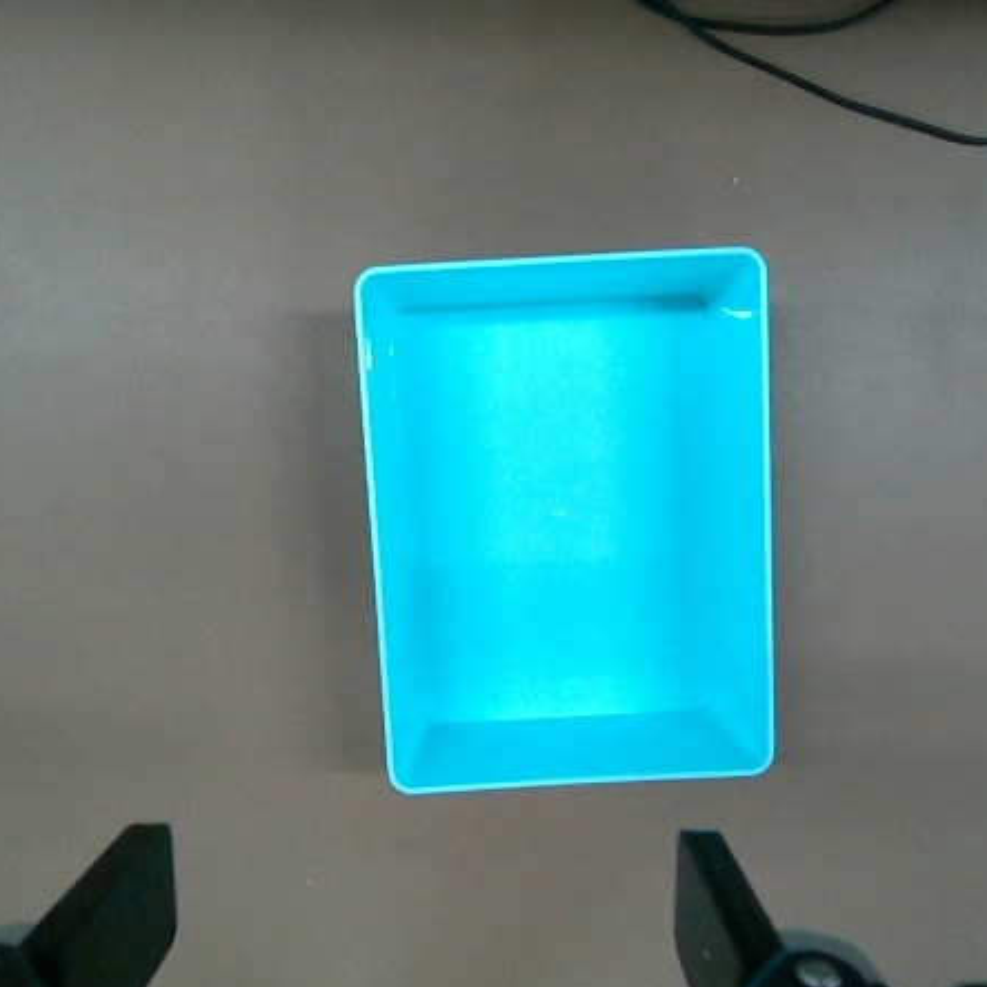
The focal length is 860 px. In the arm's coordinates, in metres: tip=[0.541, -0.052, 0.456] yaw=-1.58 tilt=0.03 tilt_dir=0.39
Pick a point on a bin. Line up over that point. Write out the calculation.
Bin: at (574, 741)
Where the gripper would land: (476, 564)
Offset right in the image ≈ 0.066 m
Offset up in the image ≈ -0.117 m
Image right, in the arm's axes = (cos(yaw), sin(yaw)) = (cos(-1.58), sin(-1.58)) = (-0.009, -1.000)
Image up, in the arm's axes = (-sin(yaw), cos(yaw)) = (1.000, -0.009)
Move = offset right × image right + offset up × image up = 0.066 × (-0.009, -1.000) + (-0.117) × (1.000, -0.009) = (-0.118, -0.065) m
New position = tip + move = (0.541, -0.052) + (-0.118, -0.065) = (0.423, -0.117) m
Distance to move = √((-0.118)² + (-0.065)²) = 0.135 m
Lined up to begin with (within 0.02 m)? 0.135 ≥ 0.02, so no
